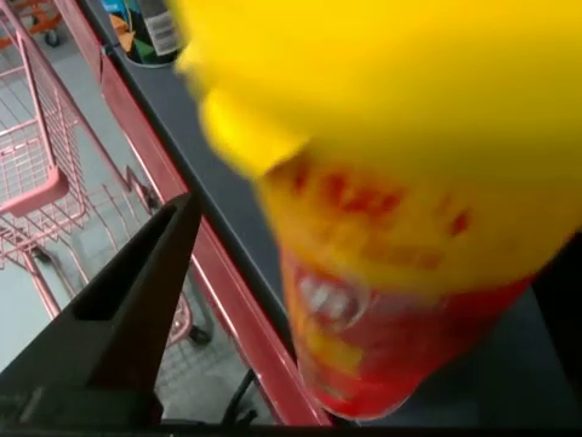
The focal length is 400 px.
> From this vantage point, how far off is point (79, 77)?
Looks like 204.6 cm.
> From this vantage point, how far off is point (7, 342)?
Looks like 119.2 cm.
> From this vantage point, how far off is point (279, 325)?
Looks like 23.4 cm.
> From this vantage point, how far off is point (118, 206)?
Looks like 137.7 cm.
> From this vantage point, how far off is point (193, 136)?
Looks like 32.6 cm.
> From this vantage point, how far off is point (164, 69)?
Looks like 37.9 cm.
